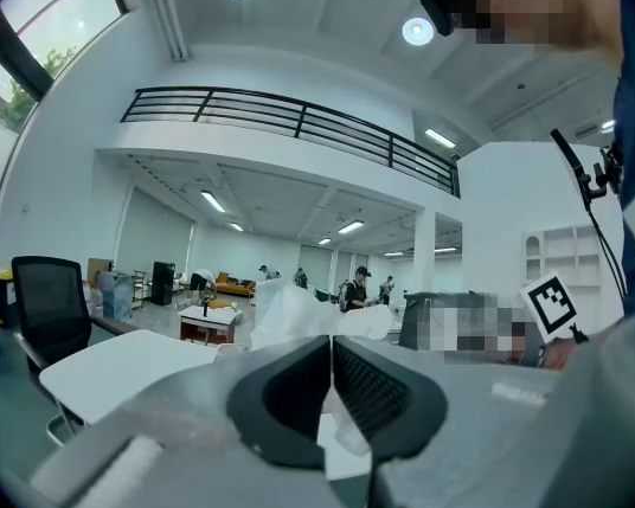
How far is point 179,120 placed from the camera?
184.1 centimetres

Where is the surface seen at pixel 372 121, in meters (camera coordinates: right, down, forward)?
(0.961, -2.357, 2.605)

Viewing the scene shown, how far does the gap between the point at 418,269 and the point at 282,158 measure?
2.403 meters

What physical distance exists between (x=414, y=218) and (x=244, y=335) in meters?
4.033

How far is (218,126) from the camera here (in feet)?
5.957

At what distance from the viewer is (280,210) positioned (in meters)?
4.090

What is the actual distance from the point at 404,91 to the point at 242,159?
132.57 inches

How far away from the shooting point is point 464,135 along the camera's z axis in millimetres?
2984

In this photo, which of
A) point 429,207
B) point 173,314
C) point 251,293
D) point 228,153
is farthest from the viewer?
point 251,293

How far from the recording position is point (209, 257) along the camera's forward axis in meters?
5.817

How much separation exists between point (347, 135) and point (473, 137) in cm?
352.9

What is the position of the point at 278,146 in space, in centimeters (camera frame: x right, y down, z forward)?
(-48.7, -132.2, 195.9)

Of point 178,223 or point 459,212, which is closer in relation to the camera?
point 459,212

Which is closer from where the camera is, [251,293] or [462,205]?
[462,205]

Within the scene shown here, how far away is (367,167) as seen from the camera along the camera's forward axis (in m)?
2.175

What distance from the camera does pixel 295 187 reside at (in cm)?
289.9

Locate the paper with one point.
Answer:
[288, 308]

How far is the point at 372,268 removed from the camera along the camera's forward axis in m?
6.305
